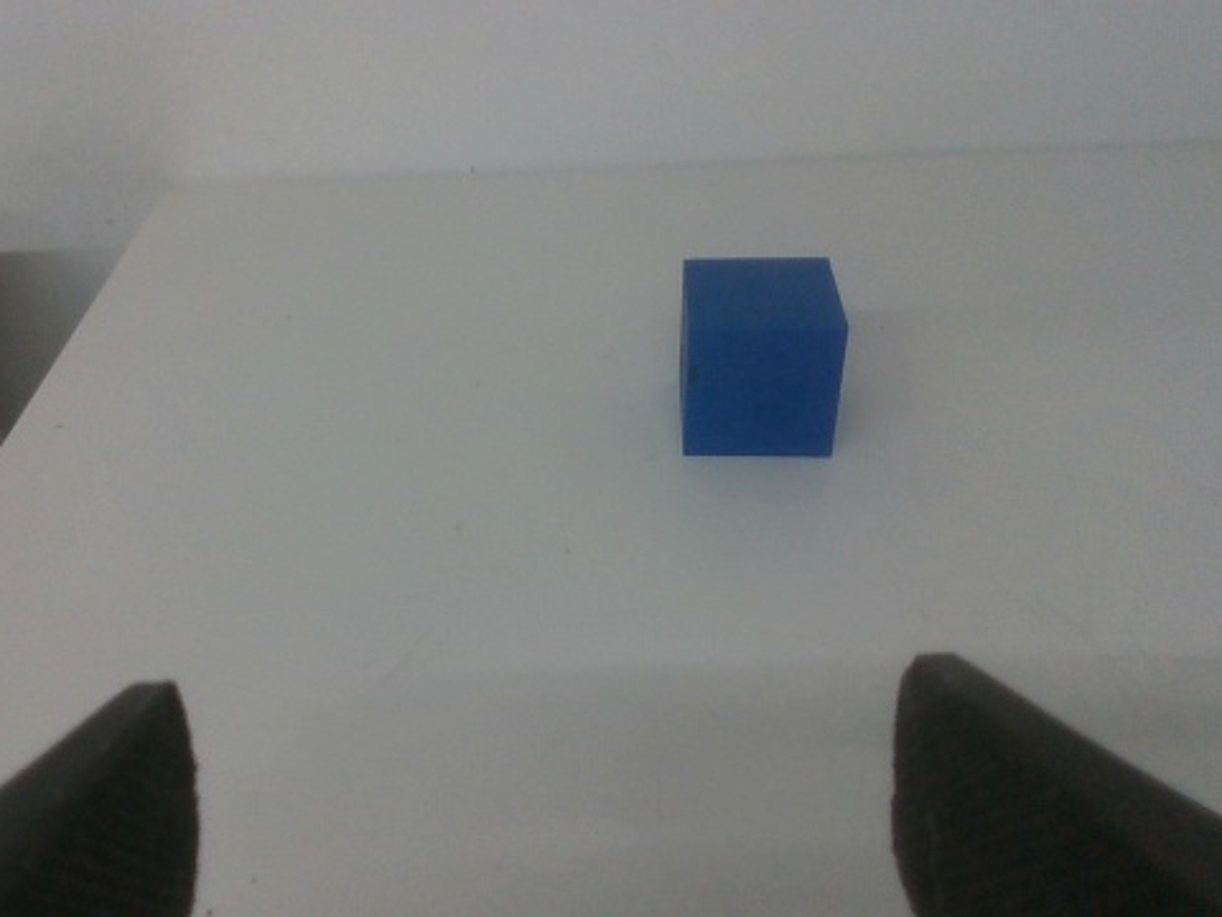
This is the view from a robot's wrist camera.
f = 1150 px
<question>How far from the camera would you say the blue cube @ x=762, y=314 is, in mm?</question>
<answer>355 mm</answer>
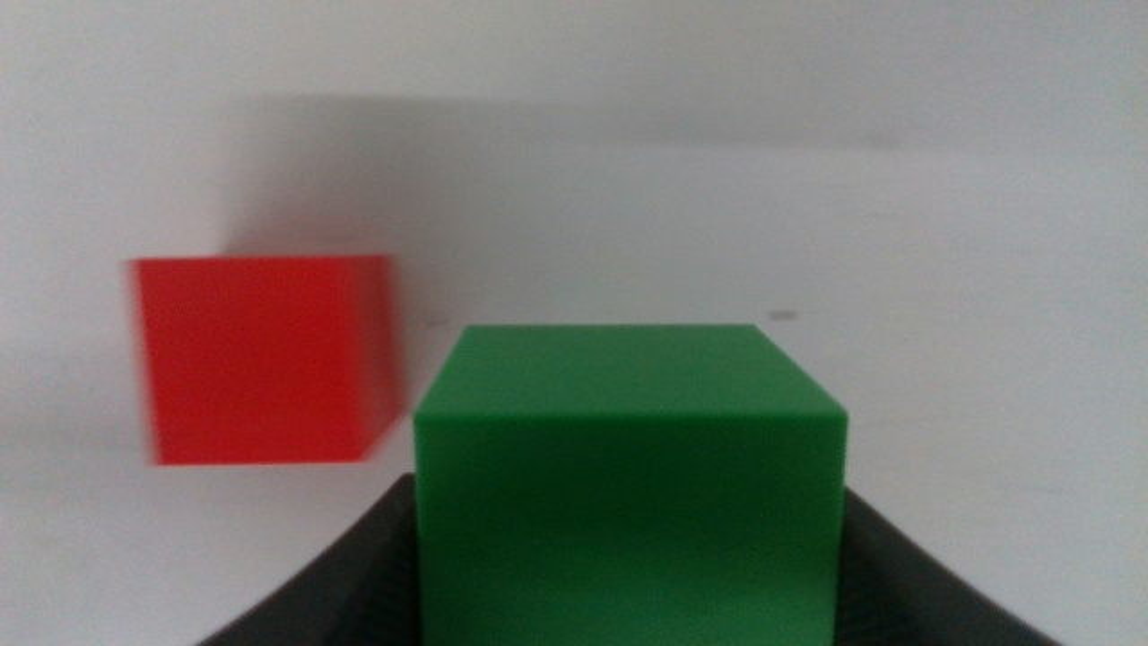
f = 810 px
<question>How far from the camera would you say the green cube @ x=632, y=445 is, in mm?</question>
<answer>108 mm</answer>
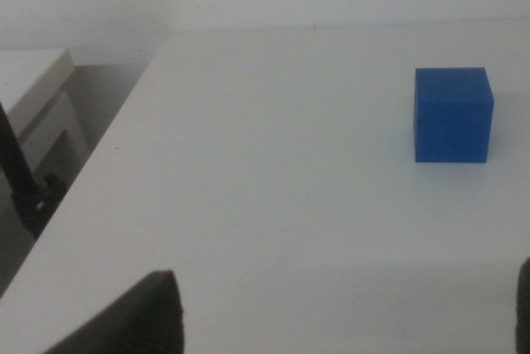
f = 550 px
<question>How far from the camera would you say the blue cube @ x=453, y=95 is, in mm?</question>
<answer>354 mm</answer>
